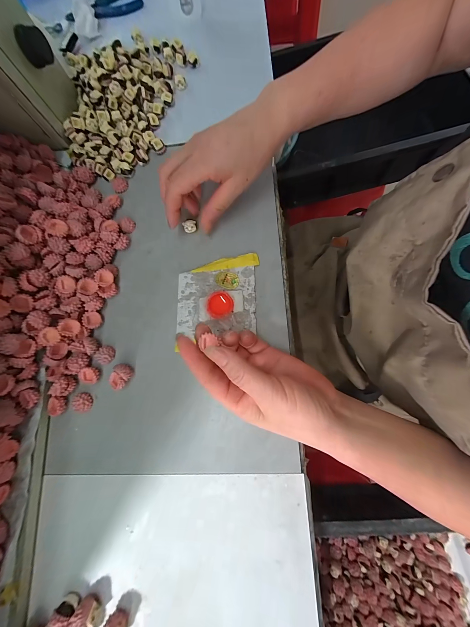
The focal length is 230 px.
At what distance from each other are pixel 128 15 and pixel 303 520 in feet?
2.414

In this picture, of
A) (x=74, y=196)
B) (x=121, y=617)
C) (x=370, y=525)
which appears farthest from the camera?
(x=370, y=525)

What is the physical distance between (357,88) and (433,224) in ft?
0.557

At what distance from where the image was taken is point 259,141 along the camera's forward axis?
0.218 meters

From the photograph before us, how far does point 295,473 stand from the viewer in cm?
22.2

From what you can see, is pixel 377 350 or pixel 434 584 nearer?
pixel 377 350

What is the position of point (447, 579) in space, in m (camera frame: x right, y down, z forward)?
(0.391, 0.491, 0.421)

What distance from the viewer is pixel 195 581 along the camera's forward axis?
0.209 m

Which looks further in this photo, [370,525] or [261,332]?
[370,525]

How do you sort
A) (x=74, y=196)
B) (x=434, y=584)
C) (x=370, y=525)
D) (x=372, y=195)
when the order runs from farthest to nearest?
(x=372, y=195) → (x=434, y=584) → (x=370, y=525) → (x=74, y=196)

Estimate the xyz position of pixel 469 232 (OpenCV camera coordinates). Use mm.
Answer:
(167, -58, 163)

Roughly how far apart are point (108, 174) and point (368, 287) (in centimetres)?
35.4

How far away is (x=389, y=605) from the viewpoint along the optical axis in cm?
39.7

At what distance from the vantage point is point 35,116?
269 millimetres

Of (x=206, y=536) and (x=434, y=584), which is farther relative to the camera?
(x=434, y=584)

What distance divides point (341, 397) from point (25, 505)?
0.321 meters

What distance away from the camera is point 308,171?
507 mm

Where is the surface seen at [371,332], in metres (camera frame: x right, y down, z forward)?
(0.154, 0.021, 0.257)

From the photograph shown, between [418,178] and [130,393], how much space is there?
0.343 meters

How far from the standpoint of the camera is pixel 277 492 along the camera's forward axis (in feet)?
0.724

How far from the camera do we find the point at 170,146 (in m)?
0.313

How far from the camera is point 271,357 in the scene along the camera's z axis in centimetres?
22.2

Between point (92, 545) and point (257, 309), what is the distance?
28.4 cm
